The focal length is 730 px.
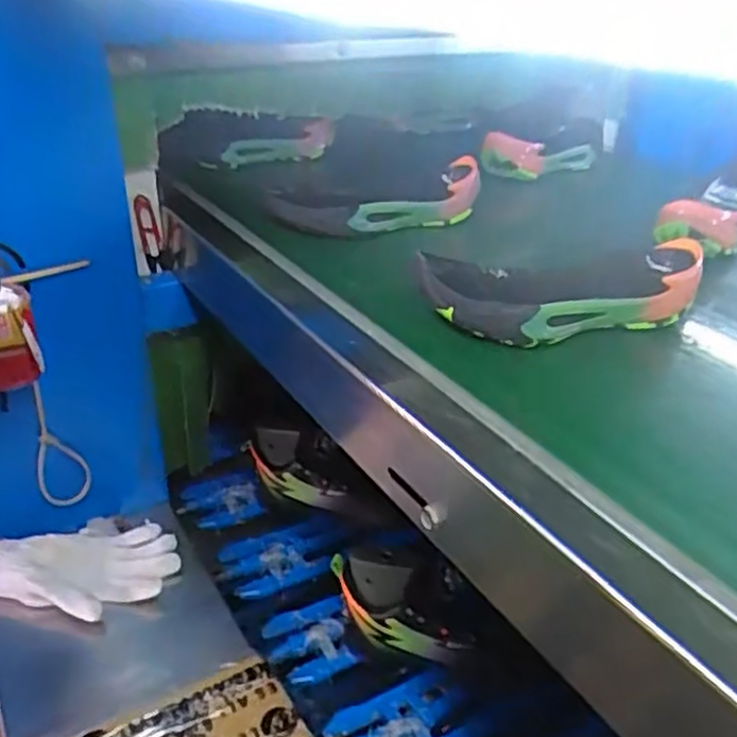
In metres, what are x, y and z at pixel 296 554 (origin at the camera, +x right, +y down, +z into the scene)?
(-0.090, 0.233, 0.917)

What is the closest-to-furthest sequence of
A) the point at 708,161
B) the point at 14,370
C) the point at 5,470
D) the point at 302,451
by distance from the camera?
the point at 14,370 < the point at 5,470 < the point at 302,451 < the point at 708,161

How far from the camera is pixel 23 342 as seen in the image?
2.295 feet

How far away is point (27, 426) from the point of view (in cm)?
80.8

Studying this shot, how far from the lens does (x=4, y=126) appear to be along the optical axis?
732 millimetres

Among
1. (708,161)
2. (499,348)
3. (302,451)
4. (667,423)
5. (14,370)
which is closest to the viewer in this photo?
(667,423)

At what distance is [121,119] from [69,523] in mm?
476

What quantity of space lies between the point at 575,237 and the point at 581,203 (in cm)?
8.3

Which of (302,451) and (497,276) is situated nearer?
(497,276)

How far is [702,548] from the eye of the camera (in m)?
0.377

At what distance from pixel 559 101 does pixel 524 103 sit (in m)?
0.054

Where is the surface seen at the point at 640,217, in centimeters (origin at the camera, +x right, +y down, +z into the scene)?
(44.1, -24.5, 118.5)

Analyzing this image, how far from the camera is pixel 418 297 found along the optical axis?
578 millimetres

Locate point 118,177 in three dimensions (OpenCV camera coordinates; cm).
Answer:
(-25.9, -19.8, 75.9)

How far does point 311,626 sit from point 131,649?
0.195m

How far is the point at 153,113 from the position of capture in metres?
0.776

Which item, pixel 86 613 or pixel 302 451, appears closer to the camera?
pixel 86 613

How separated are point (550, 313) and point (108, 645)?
58.9cm

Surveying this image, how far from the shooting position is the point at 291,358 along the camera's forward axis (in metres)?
0.602

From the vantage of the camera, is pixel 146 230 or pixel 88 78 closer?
pixel 88 78

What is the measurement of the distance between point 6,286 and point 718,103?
0.880 meters

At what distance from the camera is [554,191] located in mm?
1045

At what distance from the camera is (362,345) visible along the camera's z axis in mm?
551
